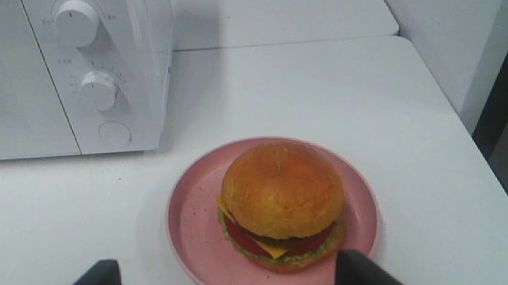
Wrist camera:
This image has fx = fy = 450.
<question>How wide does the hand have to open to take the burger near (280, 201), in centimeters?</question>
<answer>approximately 11.2 centimeters</answer>
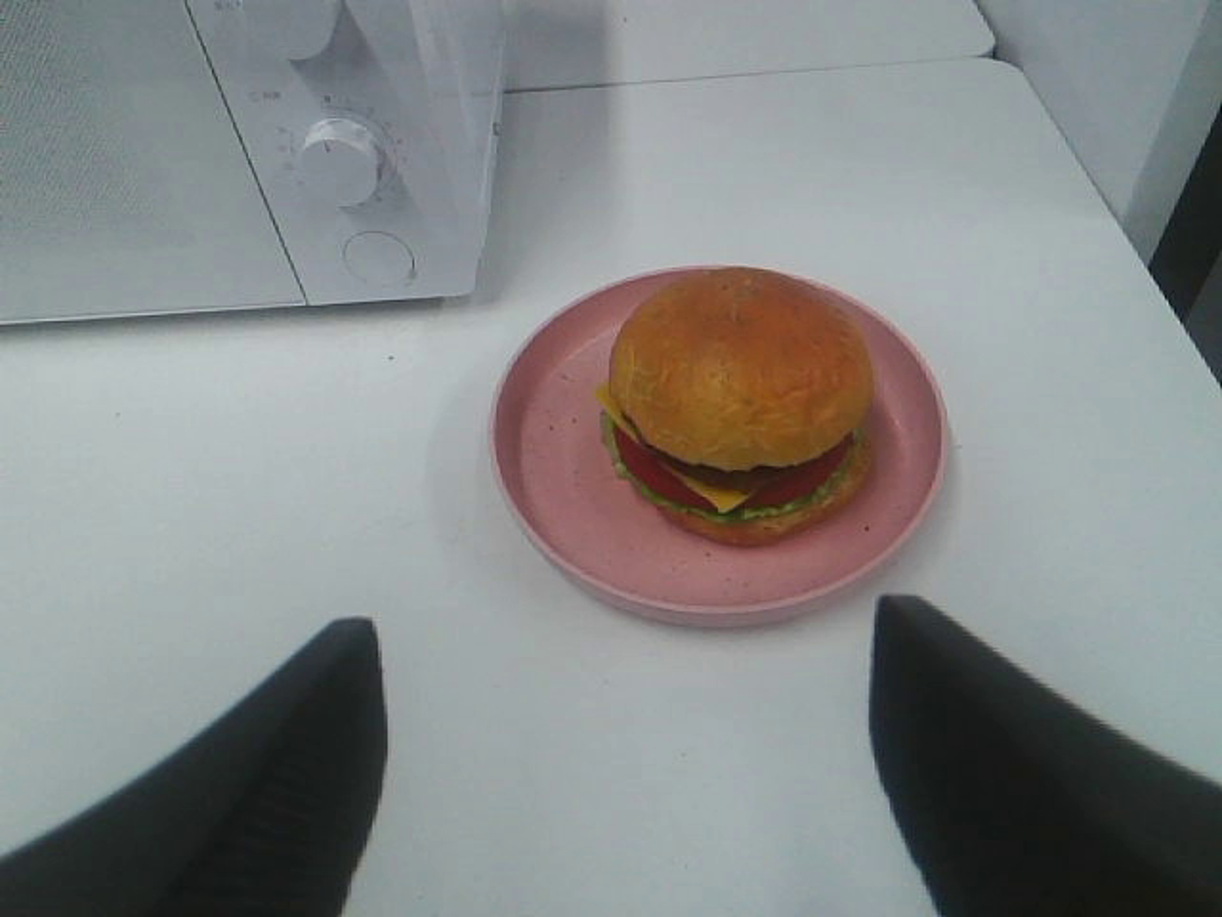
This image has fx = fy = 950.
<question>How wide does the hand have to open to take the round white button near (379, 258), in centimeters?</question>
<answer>approximately 3.5 centimeters</answer>
